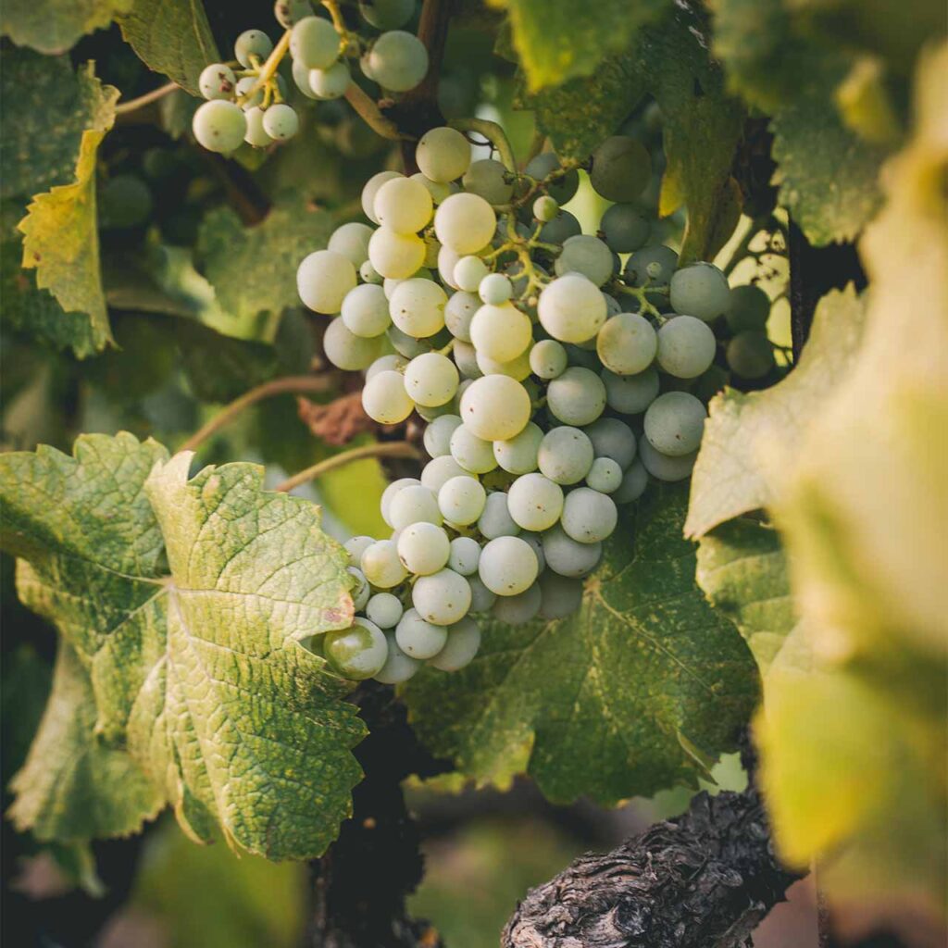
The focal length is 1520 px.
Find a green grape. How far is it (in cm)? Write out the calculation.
Location: (496, 407)
Edge pixels: (461, 405), (530, 409)
Apparent size = √((530 − 461)² + (409 − 405)²) = 69 px
Physical size ≈ 1.5 cm
Distance from the camera = focal length × physical size / apparent size = 1520 × 1.5 / 69 = 33.0 cm
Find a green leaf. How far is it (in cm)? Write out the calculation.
Location: (601, 679)
Edge pixels: (444, 755), (717, 617)
Apparent size = √((717 − 444)² + (755 − 617)²) = 306 px
Physical size ≈ 7.3 cm
Distance from the camera = focal length × physical size / apparent size = 1520 × 7.3 / 306 = 36.3 cm
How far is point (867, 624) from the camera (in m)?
0.224
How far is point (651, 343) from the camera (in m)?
0.312
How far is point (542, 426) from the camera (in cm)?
33.2
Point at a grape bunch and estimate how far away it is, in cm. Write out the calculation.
Location: (509, 385)
Edge pixels: (441, 666), (566, 165)
Apparent size = √((566 − 441)² + (666 − 165)²) = 516 px
Physical size ≈ 11.0 cm
Distance from the camera = focal length × physical size / apparent size = 1520 × 11.0 / 516 = 32.4 cm
